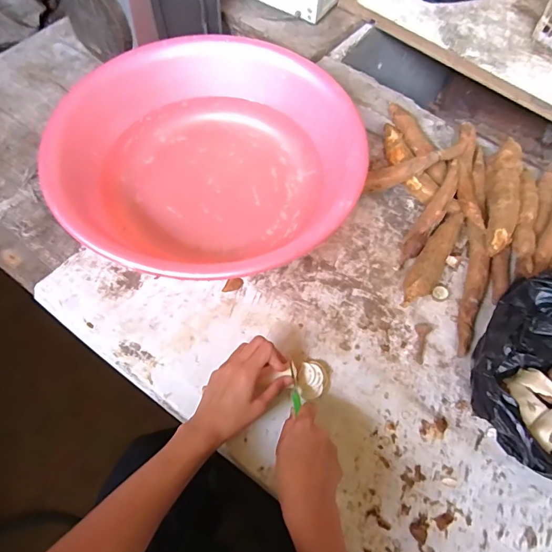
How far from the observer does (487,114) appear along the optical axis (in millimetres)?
1374

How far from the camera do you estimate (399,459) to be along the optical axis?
1.572ft

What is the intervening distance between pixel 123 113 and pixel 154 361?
38.5 centimetres

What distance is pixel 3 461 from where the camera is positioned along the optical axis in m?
0.99

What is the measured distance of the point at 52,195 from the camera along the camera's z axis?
505 millimetres

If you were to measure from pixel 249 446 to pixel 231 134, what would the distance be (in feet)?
1.53

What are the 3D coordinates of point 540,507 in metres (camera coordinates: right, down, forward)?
(0.293, 0.257, 0.458)

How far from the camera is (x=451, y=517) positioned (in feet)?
1.48

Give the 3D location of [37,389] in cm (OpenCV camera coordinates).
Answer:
(-62.7, 29.8, 108.6)

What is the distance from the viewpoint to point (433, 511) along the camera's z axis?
454mm

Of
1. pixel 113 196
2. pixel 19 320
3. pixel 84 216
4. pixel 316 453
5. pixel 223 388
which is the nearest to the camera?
pixel 316 453

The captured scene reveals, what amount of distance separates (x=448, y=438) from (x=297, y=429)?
0.649 ft

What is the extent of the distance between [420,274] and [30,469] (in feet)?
3.34

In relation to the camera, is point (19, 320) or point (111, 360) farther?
point (19, 320)

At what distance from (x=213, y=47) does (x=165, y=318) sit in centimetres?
41.8

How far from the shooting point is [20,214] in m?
0.62

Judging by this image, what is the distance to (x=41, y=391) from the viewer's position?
3.562 feet

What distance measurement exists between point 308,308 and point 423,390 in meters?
0.18

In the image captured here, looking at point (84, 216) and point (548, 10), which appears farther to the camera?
point (548, 10)

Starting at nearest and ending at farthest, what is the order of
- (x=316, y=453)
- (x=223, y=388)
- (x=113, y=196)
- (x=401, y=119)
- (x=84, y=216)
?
(x=316, y=453)
(x=223, y=388)
(x=84, y=216)
(x=113, y=196)
(x=401, y=119)

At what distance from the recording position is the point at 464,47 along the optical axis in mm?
746

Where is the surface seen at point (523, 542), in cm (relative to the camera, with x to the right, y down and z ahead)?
(26.5, 28.6, 44.3)
